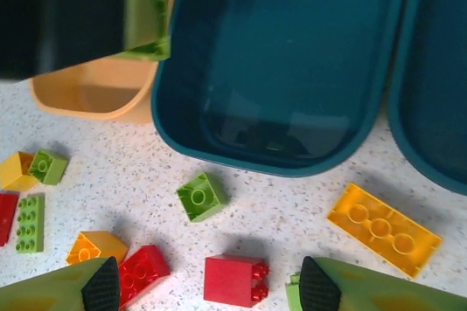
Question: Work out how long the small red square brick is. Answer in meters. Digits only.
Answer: 0.052

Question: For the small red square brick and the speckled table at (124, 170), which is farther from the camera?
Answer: speckled table

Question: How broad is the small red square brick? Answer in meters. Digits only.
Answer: 0.034

